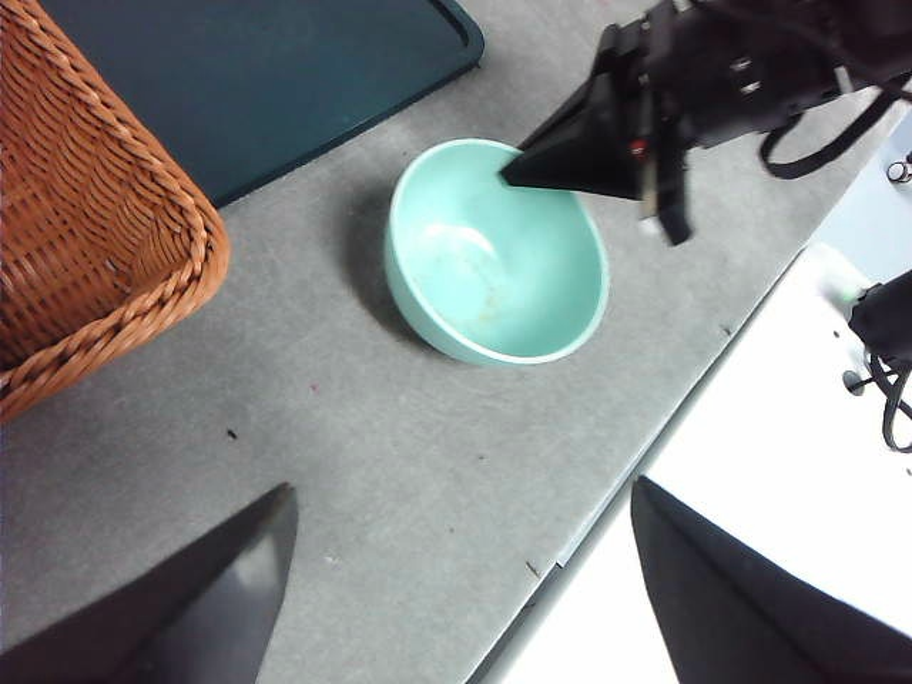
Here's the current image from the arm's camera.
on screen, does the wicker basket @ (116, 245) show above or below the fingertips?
In the photo, the wicker basket @ (116, 245) is above the fingertips.
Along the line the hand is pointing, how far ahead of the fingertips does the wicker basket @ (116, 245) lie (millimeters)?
186 millimeters or so.
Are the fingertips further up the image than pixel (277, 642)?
Yes.
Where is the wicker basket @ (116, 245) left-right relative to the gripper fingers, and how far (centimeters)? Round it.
Close to 16 centimeters left.
